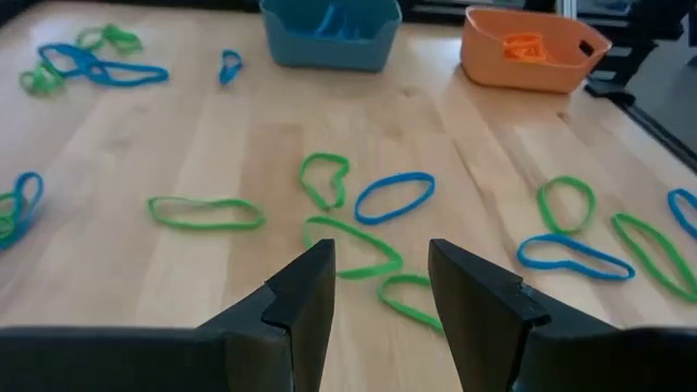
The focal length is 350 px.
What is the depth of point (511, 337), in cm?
6.3
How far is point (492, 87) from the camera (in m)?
0.418
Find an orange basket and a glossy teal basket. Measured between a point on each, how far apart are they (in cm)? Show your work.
Orange basket: pixel (534, 50), depth ≈ 41.4 cm
Glossy teal basket: pixel (334, 22), depth ≈ 45.0 cm
Offset in the image plane ≈ 24.3 cm
Depth offset = 45.0 − 41.4 = 3.6 cm
Straight-line distance = √(offset in the image plane² + depth offset²) = √(24.3² + 3.6²) = 24.6 cm
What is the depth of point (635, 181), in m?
0.317
